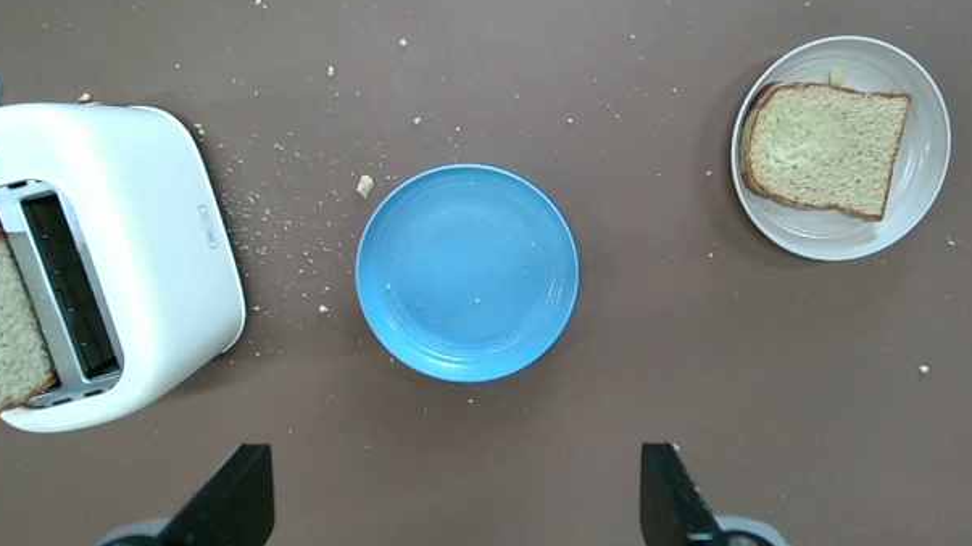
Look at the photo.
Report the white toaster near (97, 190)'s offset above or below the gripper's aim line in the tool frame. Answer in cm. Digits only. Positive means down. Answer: -6.1
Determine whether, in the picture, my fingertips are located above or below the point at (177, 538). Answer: above
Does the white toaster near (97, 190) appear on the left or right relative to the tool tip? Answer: left
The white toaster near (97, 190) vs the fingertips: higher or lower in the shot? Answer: higher
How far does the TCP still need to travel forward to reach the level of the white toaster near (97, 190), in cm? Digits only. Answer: 24.6
